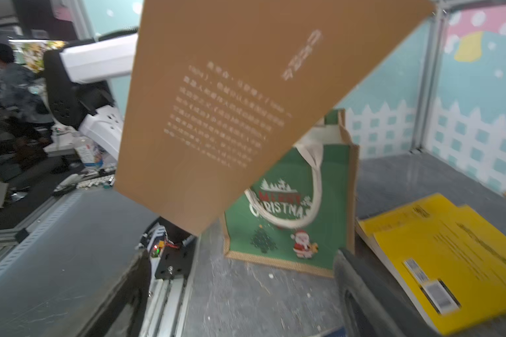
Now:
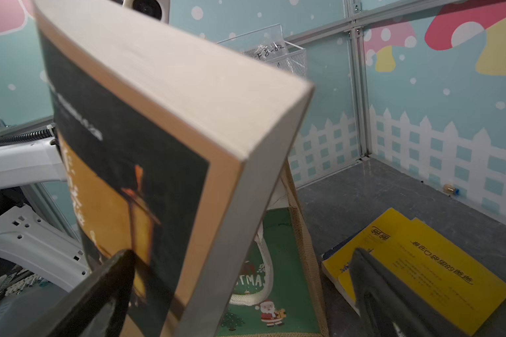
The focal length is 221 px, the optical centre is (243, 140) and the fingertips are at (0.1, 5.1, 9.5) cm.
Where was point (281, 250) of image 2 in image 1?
[332, 188]
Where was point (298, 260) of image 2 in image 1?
[344, 198]
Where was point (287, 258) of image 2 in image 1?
[334, 195]
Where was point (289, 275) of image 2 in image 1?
[331, 211]
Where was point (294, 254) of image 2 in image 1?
[342, 191]
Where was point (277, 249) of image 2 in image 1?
[327, 184]
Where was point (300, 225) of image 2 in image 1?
[356, 166]
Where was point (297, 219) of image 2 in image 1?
[356, 157]
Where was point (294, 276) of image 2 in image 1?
[336, 213]
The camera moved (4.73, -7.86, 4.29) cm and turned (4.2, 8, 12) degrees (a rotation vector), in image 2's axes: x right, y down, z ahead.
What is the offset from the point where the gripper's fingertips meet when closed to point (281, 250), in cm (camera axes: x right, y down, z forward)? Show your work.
Match in image 1: (332, 188)
Lens distortion: small
Corrected for the turn = (332, 188) rotated by (-4.2, -8, -12) degrees = (308, 187)
Disparity in y = 187 - 250 = -63 px
Pixels from centre = 187 - 140 = 47 px
Depth = (focal length * move down - pixels from centre * move ahead) / disparity = (221 * (-7.86) - 47 * 4.29) / (-63) = (-1737.06 - 201.63) / (-63) = -1938.69 / (-63) = 30.8 cm
Right of the camera ≈ 5.4 cm
Down from the camera ≈ 14.4 cm
Offset = (right, down, depth) - fingertips = (5.4, 14.4, 30.8) - (0.1, 5.1, 9.5) = (5.3, 9.3, 21.3) cm
Between the fingers? no
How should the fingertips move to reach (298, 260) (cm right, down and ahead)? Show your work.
Match in image 1: (344, 198)
Lens distortion: small
Corrected for the turn = (344, 198) rotated by (-4.2, -8, -12) degrees = (321, 193)
Disparity in y = 193 - 260 = -67 px
Pixels from centre = 193 - 140 = 53 px
Depth = (focal length * move down - pixels from centre * move ahead) / disparity = (221 * (-7.86) - 53 * 4.29) / (-67) = (-1737.06 - 227.37) / (-67) = -1964.43 / (-67) = 29.3 cm
Right of the camera ≈ 7.3 cm
Down from the camera ≈ 14.9 cm
Offset = (right, down, depth) - fingertips = (7.3, 14.9, 29.3) - (0.1, 5.1, 9.5) = (7.2, 9.8, 19.8) cm
Between the fingers? no
